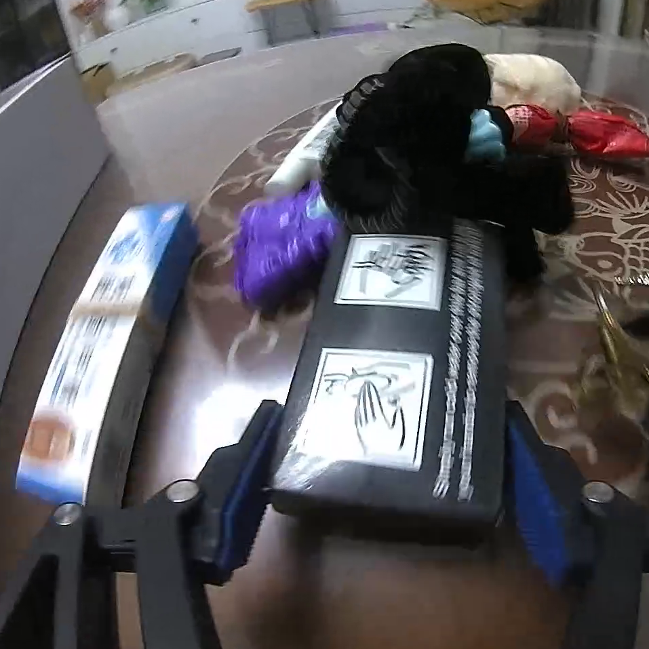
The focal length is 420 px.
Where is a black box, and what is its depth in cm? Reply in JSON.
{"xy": [395, 412], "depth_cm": 10.6}
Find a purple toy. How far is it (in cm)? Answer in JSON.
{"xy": [285, 234], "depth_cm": 18.2}
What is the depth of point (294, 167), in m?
0.22
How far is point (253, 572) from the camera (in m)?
0.11
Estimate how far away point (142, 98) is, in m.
0.41
